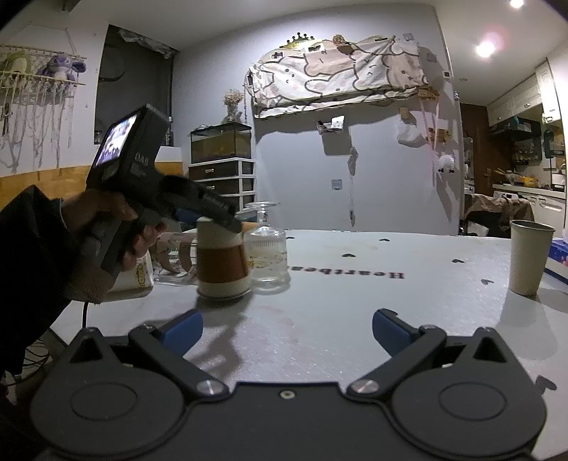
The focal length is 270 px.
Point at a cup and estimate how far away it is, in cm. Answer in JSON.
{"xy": [222, 258], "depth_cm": 33.8}
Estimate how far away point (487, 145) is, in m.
2.48
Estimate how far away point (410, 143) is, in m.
1.15
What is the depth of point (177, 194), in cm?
20.3
